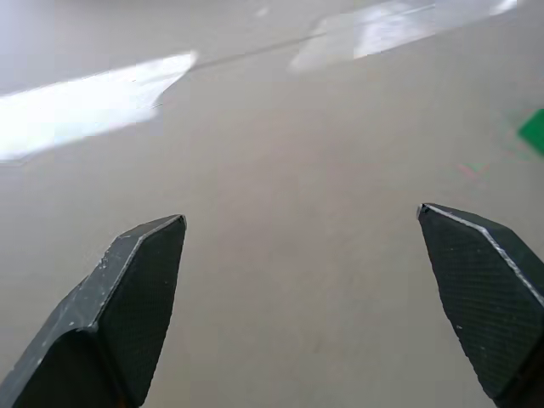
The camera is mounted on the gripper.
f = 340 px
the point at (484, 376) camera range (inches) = 3
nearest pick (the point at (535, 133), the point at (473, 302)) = point at (473, 302)
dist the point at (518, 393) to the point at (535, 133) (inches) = 10
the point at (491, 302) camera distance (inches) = 3
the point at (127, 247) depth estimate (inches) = 3
